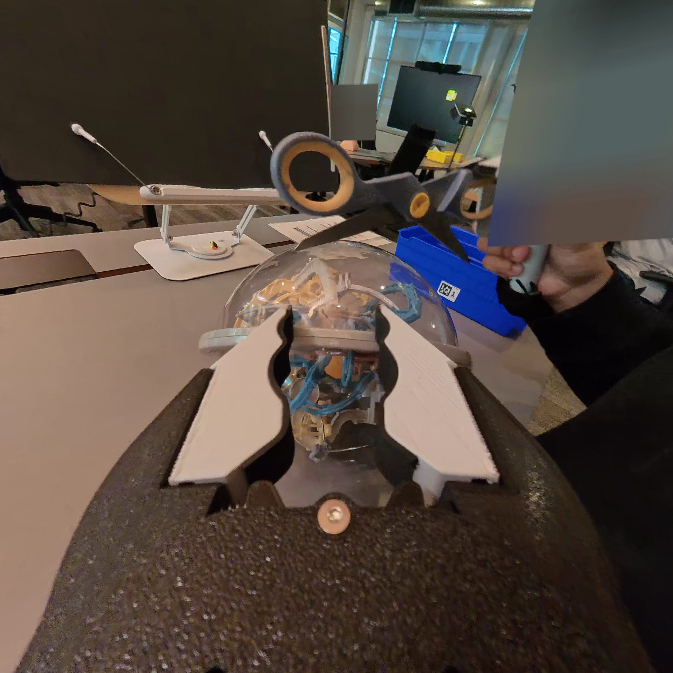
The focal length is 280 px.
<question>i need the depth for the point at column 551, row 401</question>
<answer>Approx. 157.5 cm.</answer>
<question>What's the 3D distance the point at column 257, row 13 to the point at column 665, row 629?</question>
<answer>Approx. 72.5 cm.</answer>
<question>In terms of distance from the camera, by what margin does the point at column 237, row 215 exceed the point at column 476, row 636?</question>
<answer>Approx. 274.8 cm.</answer>
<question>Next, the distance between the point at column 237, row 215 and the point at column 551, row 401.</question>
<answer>Approx. 294.1 cm.</answer>
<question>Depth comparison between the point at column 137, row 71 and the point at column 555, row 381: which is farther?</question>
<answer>The point at column 555, row 381.</answer>
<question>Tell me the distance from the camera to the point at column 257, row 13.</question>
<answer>Approx. 40.9 cm.</answer>
